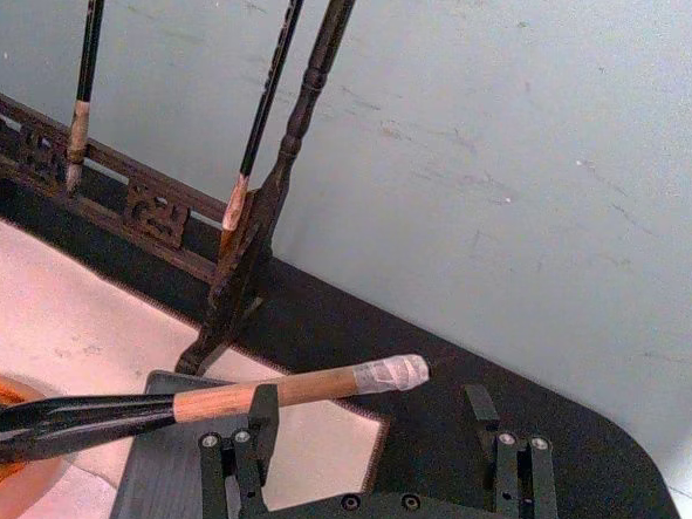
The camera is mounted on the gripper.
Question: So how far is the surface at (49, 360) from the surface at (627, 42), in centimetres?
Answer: 46.1 centimetres

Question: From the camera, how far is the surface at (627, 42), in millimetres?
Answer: 344 millimetres

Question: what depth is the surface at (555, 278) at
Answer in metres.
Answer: 0.426 metres

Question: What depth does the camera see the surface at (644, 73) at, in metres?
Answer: 0.348 metres

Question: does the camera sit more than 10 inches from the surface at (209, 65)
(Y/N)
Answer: Y

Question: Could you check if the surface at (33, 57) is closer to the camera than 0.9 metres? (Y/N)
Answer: Y

